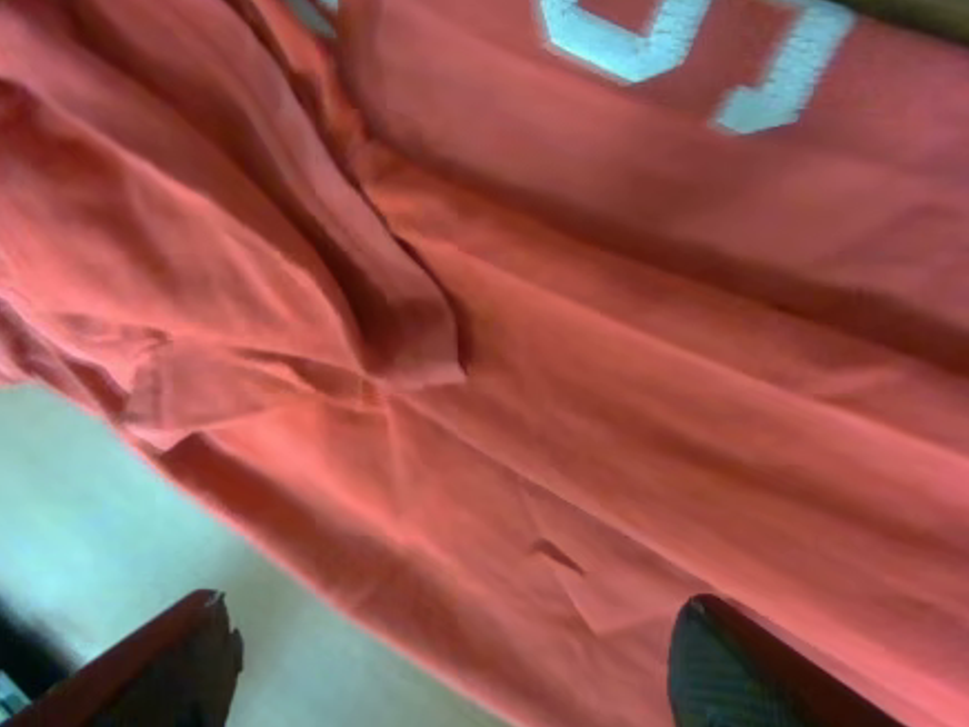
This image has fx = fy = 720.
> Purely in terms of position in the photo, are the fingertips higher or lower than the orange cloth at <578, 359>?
Lower.
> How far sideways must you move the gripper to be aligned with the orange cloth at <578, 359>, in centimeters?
2.6 centimetres right.
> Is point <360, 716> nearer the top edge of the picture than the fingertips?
No.
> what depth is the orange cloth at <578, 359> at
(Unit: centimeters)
14.8 centimetres.
